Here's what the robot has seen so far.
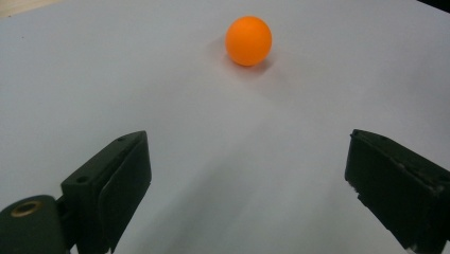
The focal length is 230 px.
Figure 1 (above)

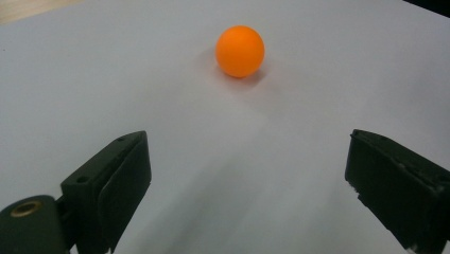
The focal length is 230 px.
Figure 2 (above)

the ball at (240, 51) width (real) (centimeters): 4
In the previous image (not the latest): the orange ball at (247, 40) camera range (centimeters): 18
